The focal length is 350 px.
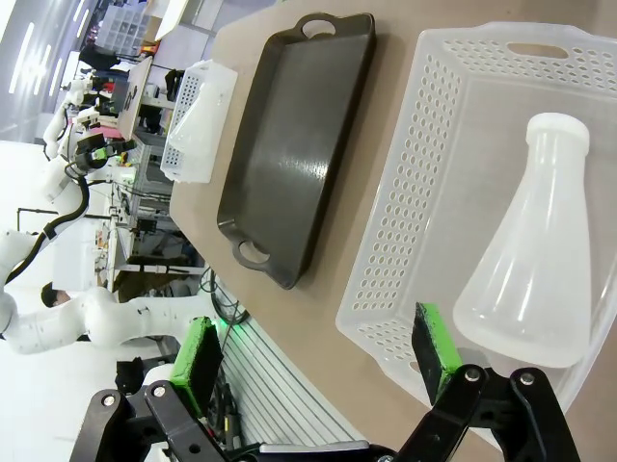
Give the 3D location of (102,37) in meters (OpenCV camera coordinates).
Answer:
(-3.613, -3.550, 4.622)

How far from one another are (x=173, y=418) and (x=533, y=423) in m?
0.109

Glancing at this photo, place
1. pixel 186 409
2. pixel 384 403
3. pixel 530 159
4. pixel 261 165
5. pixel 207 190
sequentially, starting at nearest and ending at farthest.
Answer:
pixel 186 409
pixel 530 159
pixel 384 403
pixel 261 165
pixel 207 190

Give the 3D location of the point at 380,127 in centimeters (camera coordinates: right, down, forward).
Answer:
(8.5, -13.4, 39.9)

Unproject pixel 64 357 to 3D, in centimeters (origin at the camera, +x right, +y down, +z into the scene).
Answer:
(-248.0, 119.3, 278.5)

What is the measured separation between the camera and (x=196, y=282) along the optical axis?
2.914 metres

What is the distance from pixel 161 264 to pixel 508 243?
2.766 metres

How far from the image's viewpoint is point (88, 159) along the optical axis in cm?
69.4

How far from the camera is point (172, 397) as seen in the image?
0.097m

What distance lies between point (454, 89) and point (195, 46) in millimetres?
4707

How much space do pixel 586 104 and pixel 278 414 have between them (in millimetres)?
809

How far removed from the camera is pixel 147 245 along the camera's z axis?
9.517 feet

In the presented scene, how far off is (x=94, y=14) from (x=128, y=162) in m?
4.371

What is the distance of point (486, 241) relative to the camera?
0.944ft

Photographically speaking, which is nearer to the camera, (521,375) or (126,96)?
(521,375)

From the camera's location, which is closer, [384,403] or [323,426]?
[384,403]

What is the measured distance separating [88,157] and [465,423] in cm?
86.7

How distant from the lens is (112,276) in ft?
7.644

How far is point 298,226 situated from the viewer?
0.501 meters

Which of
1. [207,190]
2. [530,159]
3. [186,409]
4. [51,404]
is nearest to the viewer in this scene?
[186,409]

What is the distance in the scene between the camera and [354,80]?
39.3cm

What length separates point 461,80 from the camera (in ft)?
0.977

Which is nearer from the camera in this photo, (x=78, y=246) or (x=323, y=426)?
(x=323, y=426)
